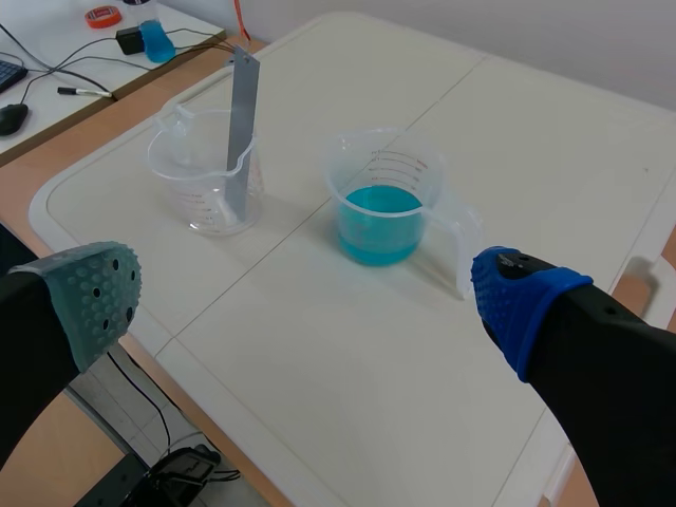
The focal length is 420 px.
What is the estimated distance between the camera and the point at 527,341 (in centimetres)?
9.1

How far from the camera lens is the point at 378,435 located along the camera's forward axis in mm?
281

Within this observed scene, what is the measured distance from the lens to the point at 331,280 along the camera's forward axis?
0.357 metres

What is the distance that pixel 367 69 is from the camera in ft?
1.775

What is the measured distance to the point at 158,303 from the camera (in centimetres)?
35.2

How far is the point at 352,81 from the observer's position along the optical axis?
52.7cm

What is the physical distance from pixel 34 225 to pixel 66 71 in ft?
2.518

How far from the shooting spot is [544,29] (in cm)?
60.8

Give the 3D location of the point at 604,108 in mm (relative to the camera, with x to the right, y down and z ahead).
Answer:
(297, -163, 466)

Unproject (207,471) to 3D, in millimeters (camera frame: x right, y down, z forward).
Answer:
(-187, 301, 559)

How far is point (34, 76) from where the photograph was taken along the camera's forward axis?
96.6 cm

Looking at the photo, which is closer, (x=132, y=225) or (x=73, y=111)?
(x=132, y=225)

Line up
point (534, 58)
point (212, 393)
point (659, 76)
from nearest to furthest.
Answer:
point (212, 393) → point (659, 76) → point (534, 58)

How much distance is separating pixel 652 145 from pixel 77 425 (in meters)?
0.737

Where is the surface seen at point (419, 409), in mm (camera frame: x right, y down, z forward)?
(53, 111, 290)

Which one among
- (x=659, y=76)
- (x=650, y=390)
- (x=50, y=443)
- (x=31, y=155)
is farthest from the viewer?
(x=31, y=155)

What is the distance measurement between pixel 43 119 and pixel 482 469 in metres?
1.031

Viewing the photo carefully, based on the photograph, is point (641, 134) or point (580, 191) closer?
point (580, 191)

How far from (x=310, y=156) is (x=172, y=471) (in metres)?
0.398

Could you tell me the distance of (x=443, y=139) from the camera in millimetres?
452

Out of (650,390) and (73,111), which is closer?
(650,390)

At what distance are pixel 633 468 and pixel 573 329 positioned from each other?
2.4cm

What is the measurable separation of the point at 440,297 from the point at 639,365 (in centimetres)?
27.9
